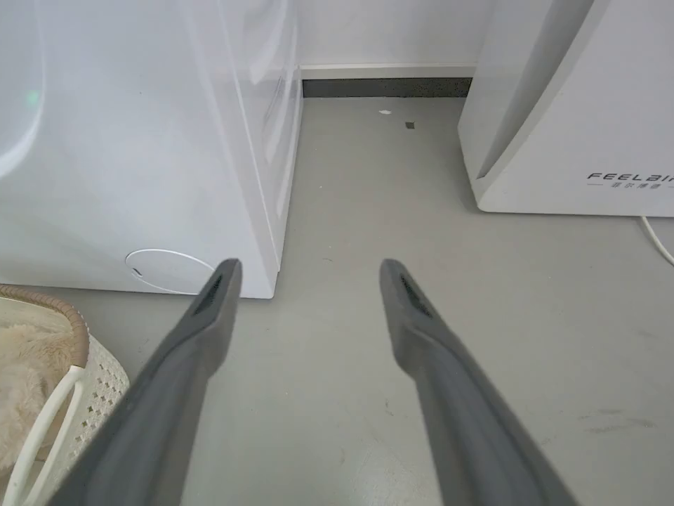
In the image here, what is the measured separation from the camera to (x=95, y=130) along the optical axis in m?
0.231

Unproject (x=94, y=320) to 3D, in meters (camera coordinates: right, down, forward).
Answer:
(-0.350, 0.097, 0.464)

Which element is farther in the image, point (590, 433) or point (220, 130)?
point (590, 433)

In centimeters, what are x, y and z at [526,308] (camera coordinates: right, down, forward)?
(25.7, 7.6, 49.6)

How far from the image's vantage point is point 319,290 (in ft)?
1.654

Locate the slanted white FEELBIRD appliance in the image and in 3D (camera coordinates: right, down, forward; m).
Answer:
(615, 126), at (0.319, -0.145, 0.414)

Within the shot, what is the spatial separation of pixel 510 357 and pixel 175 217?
0.434m

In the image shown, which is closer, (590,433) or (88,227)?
(88,227)

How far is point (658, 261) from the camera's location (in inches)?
21.14

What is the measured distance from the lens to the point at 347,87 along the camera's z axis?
2.491 ft

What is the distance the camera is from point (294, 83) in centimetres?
60.5

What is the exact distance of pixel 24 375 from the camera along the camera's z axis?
0.278 meters

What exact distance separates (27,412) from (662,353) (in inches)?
27.61

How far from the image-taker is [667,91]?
1.215 feet

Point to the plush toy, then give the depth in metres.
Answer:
(4,422), 0.257 metres

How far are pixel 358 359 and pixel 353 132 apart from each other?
1.510 feet

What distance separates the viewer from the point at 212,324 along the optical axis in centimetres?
8.0

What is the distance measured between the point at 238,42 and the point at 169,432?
0.902ft

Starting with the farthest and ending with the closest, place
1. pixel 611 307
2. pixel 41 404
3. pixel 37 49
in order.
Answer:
pixel 611 307
pixel 41 404
pixel 37 49

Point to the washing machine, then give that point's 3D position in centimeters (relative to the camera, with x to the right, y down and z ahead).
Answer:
(101,141), at (-17.6, -8.4, 23.9)
